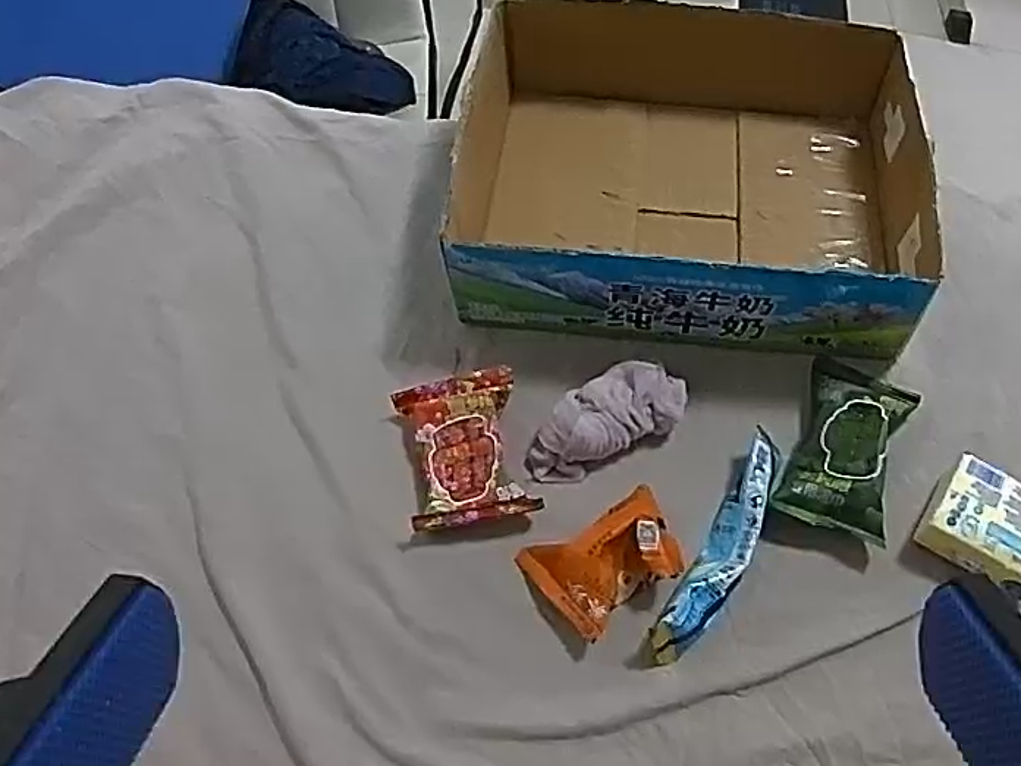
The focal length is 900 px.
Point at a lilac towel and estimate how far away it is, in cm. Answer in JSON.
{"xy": [625, 407], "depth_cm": 55.7}
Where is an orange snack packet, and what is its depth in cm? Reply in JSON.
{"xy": [593, 573], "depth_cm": 49.1}
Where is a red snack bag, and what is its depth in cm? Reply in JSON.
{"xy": [454, 414], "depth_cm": 56.2}
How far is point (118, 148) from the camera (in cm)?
70.5
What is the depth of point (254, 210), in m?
0.666
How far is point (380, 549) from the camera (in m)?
0.519
